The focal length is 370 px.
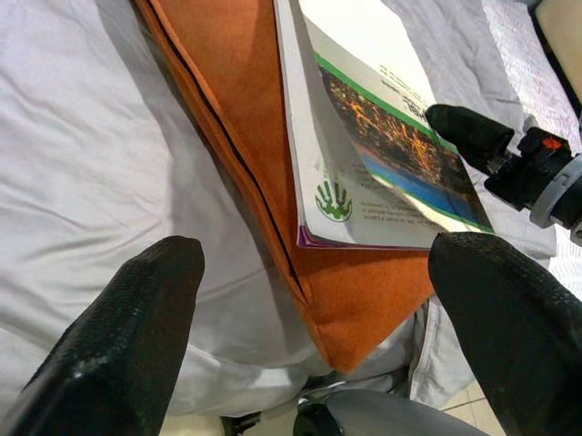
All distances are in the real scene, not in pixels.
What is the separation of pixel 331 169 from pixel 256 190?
0.07 m

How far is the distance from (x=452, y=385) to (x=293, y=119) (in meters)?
0.39

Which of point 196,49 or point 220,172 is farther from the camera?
point 220,172

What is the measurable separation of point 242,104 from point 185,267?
0.634 feet

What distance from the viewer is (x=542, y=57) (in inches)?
45.62

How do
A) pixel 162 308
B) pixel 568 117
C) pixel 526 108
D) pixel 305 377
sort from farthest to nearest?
1. pixel 568 117
2. pixel 526 108
3. pixel 305 377
4. pixel 162 308

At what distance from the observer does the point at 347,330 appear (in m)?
0.25

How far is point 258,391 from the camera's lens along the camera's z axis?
1.164 feet

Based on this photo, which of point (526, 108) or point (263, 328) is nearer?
point (263, 328)

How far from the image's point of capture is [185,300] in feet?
0.29

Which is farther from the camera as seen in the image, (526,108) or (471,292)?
(526,108)

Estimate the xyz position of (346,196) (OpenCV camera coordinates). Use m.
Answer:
(0.031, -0.013, 0.217)

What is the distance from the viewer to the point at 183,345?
0.283ft

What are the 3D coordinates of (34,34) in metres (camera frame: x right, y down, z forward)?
(-0.178, -0.127, 0.249)

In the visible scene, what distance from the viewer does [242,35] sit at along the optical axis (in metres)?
0.26

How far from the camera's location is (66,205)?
23.5cm

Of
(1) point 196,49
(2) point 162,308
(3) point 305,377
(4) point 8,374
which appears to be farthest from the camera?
(3) point 305,377

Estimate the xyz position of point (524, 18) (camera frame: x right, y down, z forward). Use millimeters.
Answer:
(754, -661, 1196)

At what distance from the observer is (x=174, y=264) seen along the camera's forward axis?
0.08 metres

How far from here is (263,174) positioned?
0.838 feet

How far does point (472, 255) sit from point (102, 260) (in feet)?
0.76

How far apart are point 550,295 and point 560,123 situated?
1.23 meters

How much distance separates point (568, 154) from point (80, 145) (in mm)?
346
